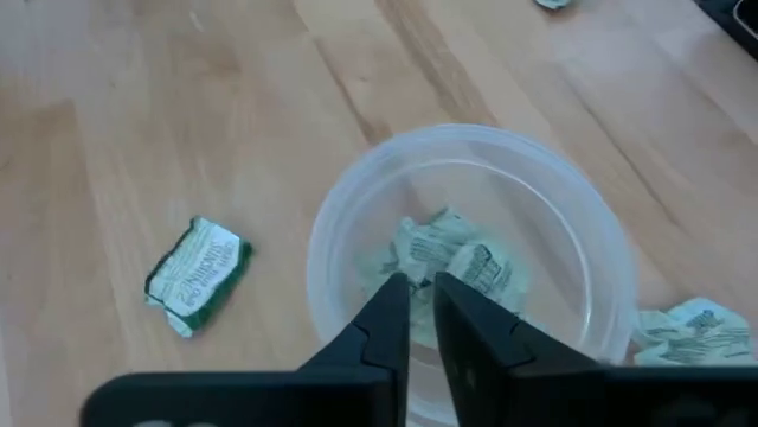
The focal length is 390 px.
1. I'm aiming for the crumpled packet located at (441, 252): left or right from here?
Right.
